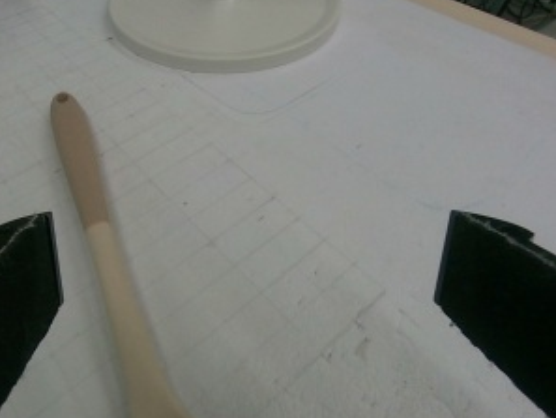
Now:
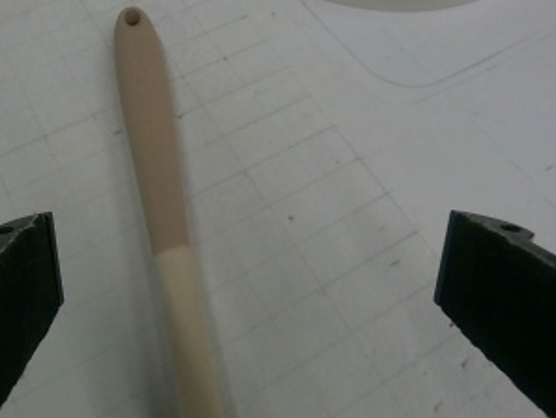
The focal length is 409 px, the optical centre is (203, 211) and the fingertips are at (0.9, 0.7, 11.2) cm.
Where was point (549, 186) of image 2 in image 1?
[360, 156]
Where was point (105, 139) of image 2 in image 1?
[49, 176]
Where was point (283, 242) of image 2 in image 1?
[181, 218]
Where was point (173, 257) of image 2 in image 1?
[98, 230]
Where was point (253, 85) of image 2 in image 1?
[152, 128]
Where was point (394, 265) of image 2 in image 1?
[260, 219]
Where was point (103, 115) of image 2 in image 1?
[47, 162]
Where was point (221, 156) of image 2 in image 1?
[133, 173]
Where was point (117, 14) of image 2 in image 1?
[51, 98]
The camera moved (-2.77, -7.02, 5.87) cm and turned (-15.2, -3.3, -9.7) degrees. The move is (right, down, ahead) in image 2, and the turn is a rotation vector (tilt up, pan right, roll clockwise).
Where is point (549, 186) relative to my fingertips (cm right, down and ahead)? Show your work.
Same point in image 1: (360, 156)
Lens distortion: small
Corrected for the turn = (360, 156) rotated by (15.2, 3.3, 9.7) degrees = (417, 69)
Disparity in x = 417 - 549 = -132 px
Pixels from centre = 417 - 203 = 214 px
Depth = (focal length × move right - pixels from centre × move ahead) / disparity = (409 × (-2.77) - 214 × 5.87) / (-132) = (-1132.93 - 1256.18) / (-132) = -2389.11 / (-132) = 18.1 cm
Right of the camera ≈ 15.5 cm
Down from the camera ≈ -1.1 cm
From the fingertips = (right, down, depth) - fingertips = (15.5, -1.1, 18.1) - (0.9, 0.7, 11.2) = (14.6, -1.8, 6.9) cm
Between the fingers? no
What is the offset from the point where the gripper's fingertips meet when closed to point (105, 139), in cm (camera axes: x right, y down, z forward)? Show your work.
Same point in image 1: (49, 176)
Lens distortion: small
Corrected for the turn = (49, 176) rotated by (15.2, 3.3, 9.7) degrees = (84, 38)
Disparity in y = 38 - 139 = -101 px
Pixels from centre = 38 - 211 = -173 px
Depth = (focal length × move down - pixels from centre × move ahead) / disparity = (409 × (-7.02) - (-173) × 5.87) / (-101) = (-2871.18 - (-1015.51)) / (-101) = -1855.67 / (-101) = 18.4 cm
Right of the camera = (x - centre x) × depth / focal length = (105 - 203) × 18.4 / 409 = -4.4 cm
Down from the camera = (y - centre y) × depth / focal length = (139 - 211) × 18.4 / 409 = -3.2 cm
From the fingertips = (right, down, depth) - fingertips = (-4.4, -3.2, 18.4) - (0.9, 0.7, 11.2) = (-5.3, -3.9, 7.2) cm
Between the fingers? no
